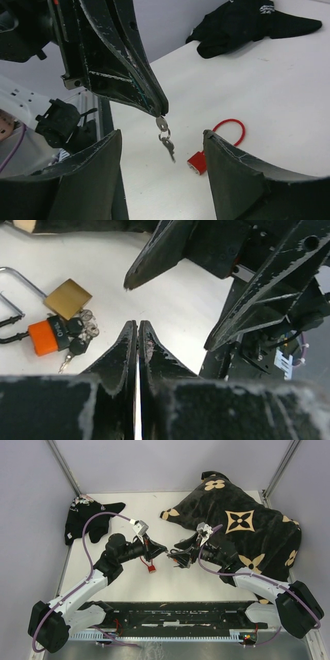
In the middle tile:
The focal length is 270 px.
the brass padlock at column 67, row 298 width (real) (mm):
48
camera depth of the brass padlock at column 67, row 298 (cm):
38.4
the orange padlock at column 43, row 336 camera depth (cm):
33.8
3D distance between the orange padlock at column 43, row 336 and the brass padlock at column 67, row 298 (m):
0.068
